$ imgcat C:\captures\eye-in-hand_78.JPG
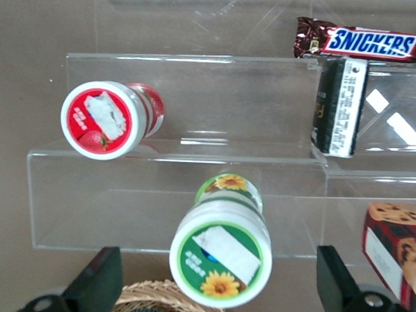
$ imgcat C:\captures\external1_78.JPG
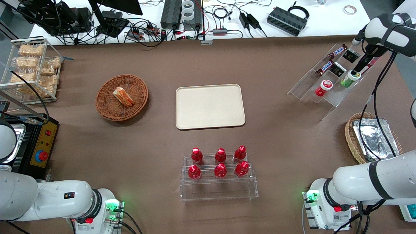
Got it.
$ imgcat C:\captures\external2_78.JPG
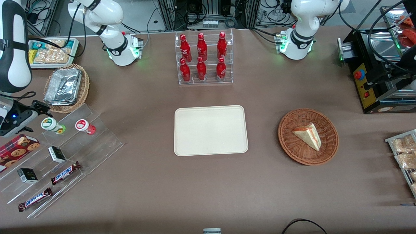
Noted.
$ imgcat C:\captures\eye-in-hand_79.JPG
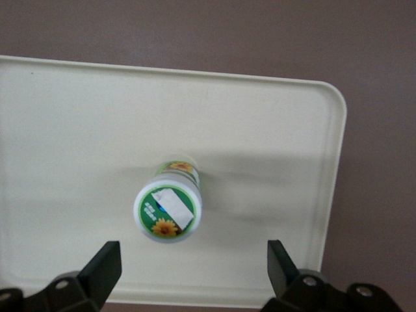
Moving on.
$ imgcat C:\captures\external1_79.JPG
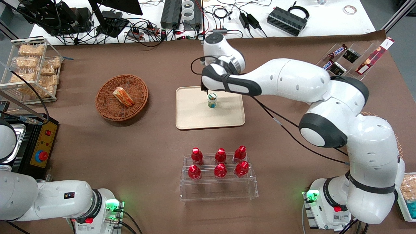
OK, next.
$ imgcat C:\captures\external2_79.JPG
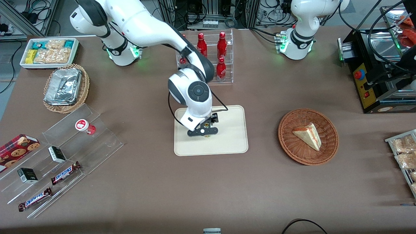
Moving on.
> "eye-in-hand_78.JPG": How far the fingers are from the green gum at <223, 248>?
~2.0 centimeters.
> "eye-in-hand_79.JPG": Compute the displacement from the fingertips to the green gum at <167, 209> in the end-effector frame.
2.5 centimeters to the left; 0.5 centimeters up; 4.4 centimeters forward.
